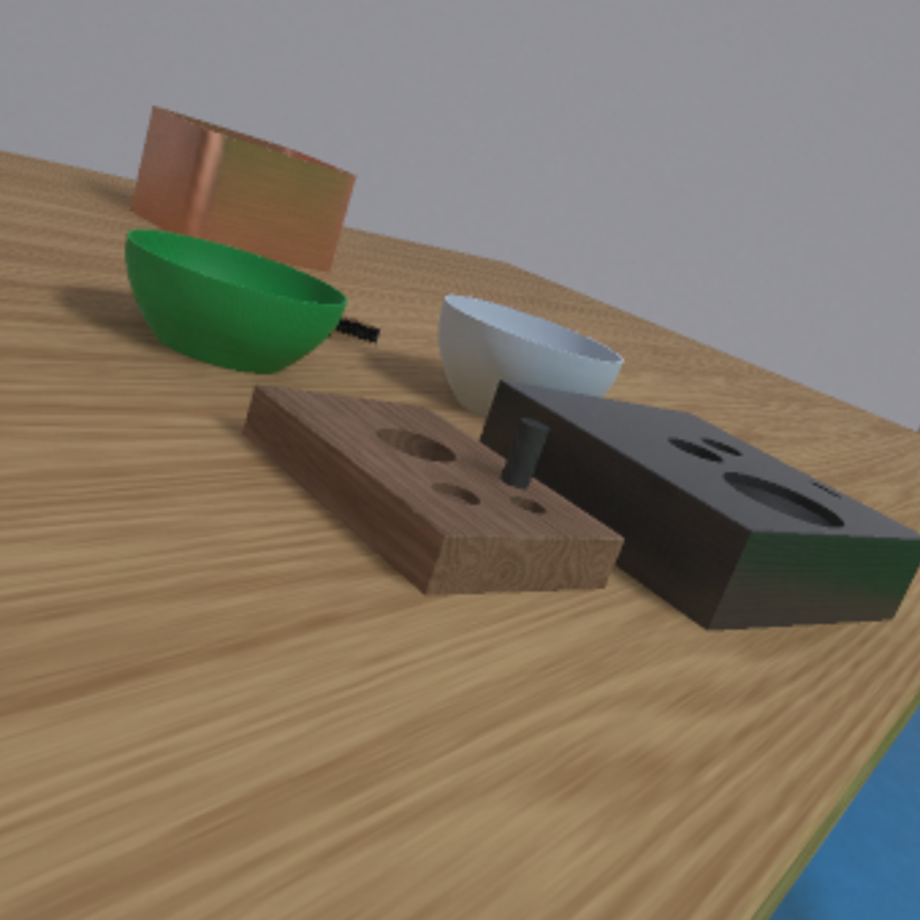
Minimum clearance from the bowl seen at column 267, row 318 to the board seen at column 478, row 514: 5.8 centimeters
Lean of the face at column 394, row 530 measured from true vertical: 0 degrees
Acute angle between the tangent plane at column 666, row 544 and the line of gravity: 0 degrees
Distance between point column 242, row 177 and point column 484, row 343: 32.1 centimeters
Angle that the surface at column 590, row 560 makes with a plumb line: 0 degrees
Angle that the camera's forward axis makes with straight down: 74 degrees
